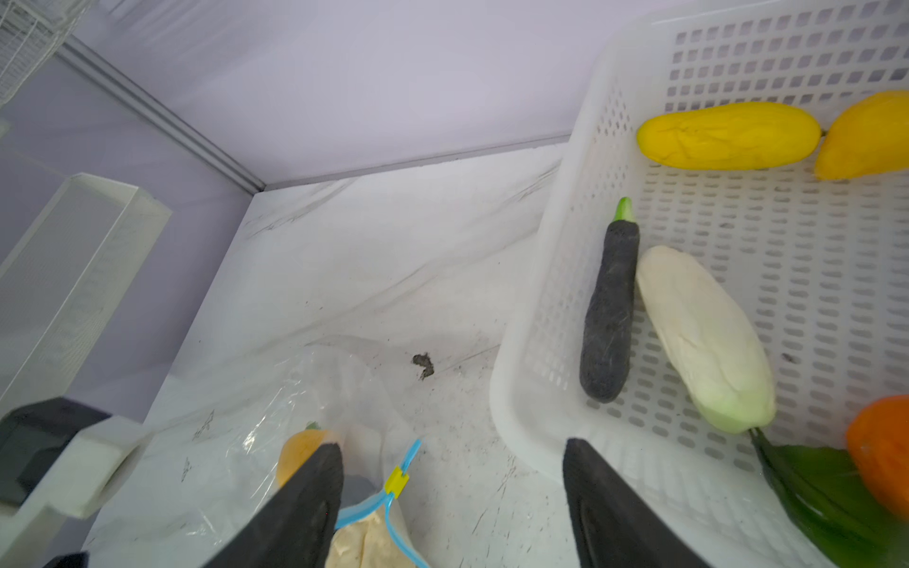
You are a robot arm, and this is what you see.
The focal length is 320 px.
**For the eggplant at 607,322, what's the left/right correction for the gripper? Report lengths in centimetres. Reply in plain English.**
Estimate: 12.8 cm right.

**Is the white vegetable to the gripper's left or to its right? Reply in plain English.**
It's right for the white vegetable.

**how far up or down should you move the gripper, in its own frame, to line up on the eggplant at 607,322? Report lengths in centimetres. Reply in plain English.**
Move 5.8 cm down.

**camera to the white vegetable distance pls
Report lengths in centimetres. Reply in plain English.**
Its depth is about 21.3 cm.

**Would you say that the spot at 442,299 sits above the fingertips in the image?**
Yes.

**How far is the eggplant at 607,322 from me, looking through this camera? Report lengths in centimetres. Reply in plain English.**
The eggplant at 607,322 sits about 25.2 cm away.

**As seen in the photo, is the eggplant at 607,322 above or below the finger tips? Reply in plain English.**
In the photo, the eggplant at 607,322 is above the finger tips.

